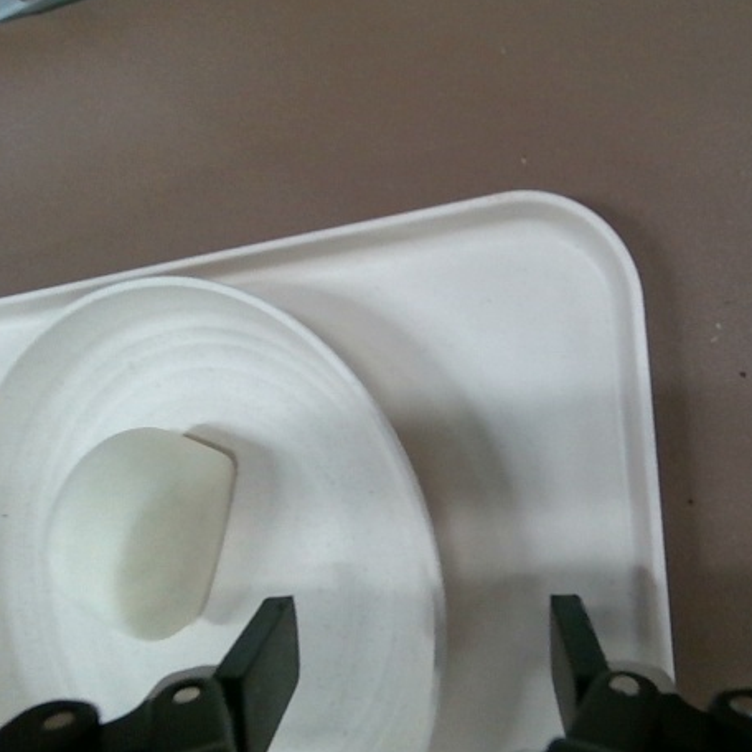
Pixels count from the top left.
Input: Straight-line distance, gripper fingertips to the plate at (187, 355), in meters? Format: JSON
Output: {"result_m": 0.129}
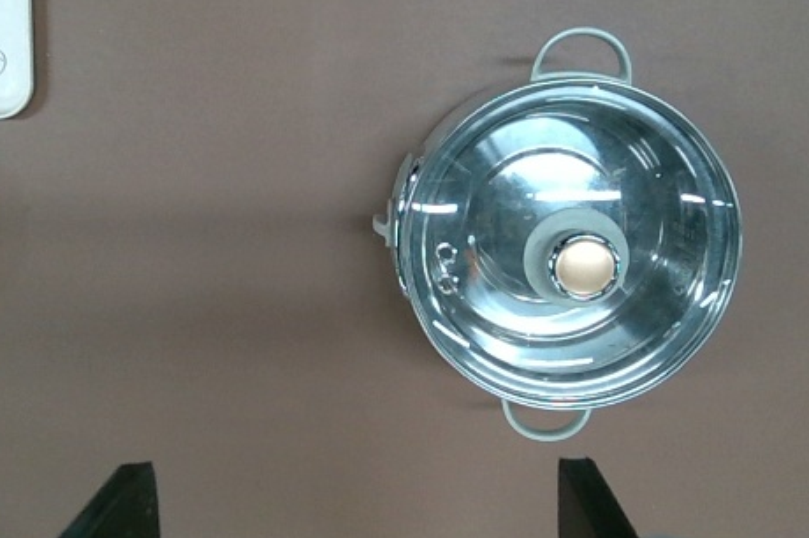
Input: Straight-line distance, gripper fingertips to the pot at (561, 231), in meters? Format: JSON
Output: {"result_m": 0.311}
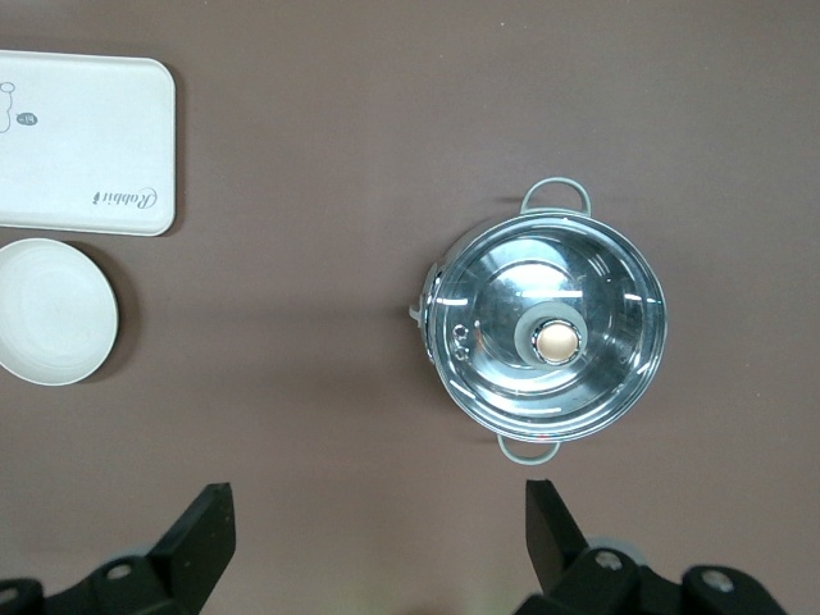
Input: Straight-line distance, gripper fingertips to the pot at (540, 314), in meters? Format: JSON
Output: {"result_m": 0.343}
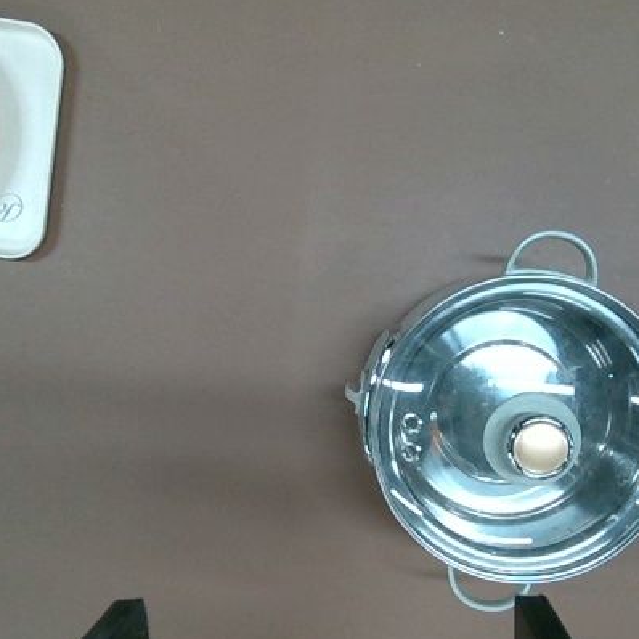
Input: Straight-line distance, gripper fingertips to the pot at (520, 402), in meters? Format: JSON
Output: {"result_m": 0.310}
